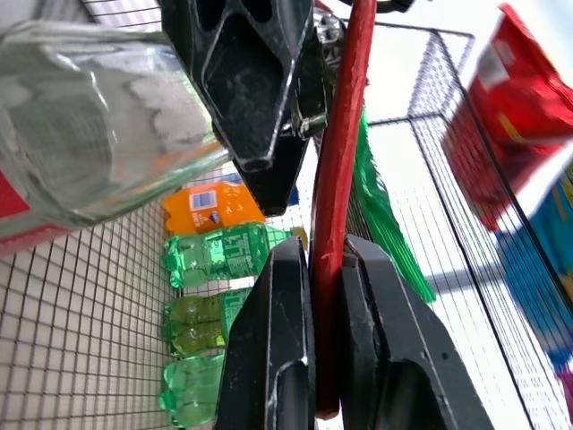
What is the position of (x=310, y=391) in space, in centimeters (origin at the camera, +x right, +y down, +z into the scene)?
(0.5, 2.9, 5.7)

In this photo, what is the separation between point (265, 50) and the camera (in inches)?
2.60

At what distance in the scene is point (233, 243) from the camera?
39.0cm

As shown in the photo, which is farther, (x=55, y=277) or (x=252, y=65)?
(x=55, y=277)

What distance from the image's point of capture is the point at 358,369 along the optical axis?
0.060 metres

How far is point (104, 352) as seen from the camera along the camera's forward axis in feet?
0.853

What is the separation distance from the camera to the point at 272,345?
0.060 metres

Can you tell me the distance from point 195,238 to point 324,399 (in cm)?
35.4

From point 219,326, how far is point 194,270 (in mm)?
73

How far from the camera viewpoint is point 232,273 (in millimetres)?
397

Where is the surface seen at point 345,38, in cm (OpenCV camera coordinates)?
(1.2, -3.5, 6.9)

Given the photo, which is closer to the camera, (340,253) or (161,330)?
(340,253)

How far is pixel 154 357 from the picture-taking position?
34.2 centimetres

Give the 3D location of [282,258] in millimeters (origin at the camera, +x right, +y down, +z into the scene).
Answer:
(0, 9, 76)

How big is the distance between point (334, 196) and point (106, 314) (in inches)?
10.39

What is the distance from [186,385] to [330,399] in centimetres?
31.5

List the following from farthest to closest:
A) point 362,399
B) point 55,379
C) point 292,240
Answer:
point 55,379, point 292,240, point 362,399

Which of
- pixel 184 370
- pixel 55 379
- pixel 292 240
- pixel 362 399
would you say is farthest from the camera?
pixel 184 370

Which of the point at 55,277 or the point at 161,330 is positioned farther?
the point at 161,330

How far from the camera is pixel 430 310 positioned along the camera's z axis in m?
0.065

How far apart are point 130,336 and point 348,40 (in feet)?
1.014

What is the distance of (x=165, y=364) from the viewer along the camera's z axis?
0.362 metres

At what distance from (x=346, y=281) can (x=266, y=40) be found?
47 mm
